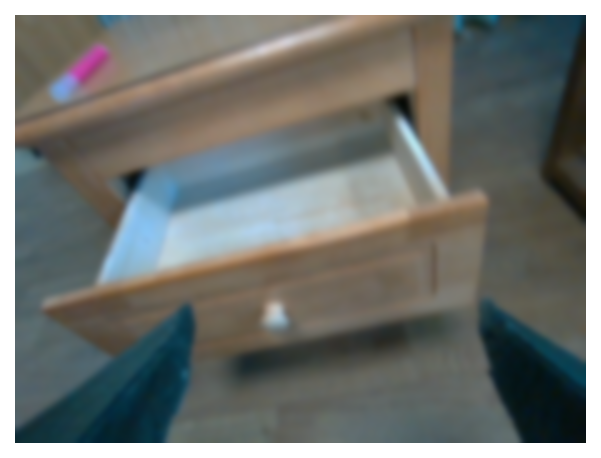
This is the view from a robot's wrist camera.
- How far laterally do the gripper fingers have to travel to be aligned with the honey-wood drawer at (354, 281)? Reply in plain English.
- The lateral move that lines the hand up with the honey-wood drawer at (354, 281) is 37 mm right.
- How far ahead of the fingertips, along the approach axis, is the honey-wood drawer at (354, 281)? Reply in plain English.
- Along where the gripper points, the separation between its tips and the honey-wood drawer at (354, 281) is 166 mm.
